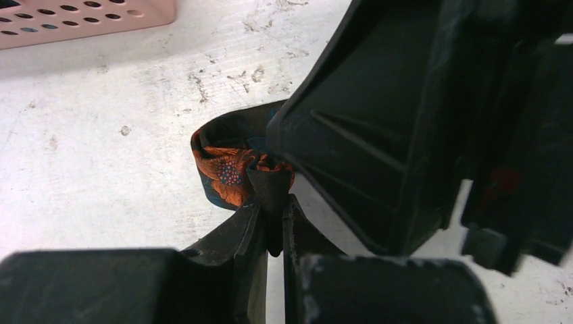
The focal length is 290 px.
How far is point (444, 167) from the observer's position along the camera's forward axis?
2.69 inches

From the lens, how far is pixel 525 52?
6.1 centimetres

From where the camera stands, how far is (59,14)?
6.50 inches

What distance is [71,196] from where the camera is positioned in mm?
207

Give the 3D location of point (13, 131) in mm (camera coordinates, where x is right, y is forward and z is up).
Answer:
(-201, 214, 25)

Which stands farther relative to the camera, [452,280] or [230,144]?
[230,144]

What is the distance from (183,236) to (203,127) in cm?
8.1

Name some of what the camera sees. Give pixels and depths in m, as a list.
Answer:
- small curl [226, 168]: 0.141 m

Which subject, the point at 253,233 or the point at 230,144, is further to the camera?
the point at 230,144

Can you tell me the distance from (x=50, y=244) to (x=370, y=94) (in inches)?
9.70

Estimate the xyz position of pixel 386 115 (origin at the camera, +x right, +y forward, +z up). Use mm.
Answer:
(28, 81, 14)

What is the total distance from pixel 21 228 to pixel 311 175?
235mm

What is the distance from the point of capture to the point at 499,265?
6.3cm

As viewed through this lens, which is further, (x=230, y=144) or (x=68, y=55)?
(x=68, y=55)

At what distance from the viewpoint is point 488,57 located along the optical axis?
0.202ft

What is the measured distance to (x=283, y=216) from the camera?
114mm

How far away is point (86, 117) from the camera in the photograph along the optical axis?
0.670 ft

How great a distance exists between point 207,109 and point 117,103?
6.7 cm
